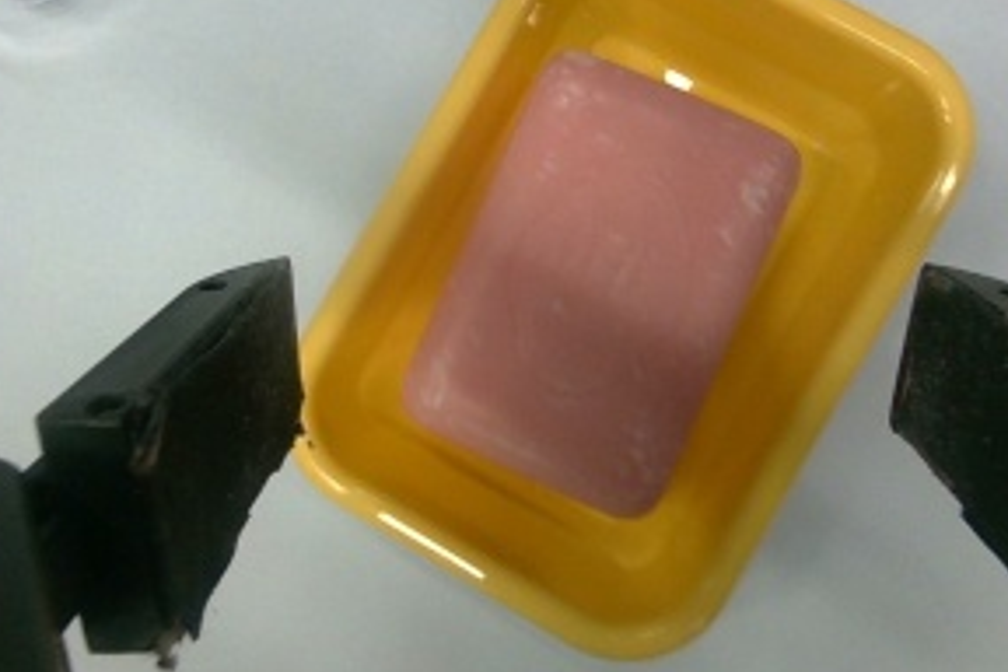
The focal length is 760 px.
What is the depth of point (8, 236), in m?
0.187
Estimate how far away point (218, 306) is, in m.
0.081
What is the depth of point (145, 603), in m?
0.067
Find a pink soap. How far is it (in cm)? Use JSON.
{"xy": [638, 201], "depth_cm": 13.8}
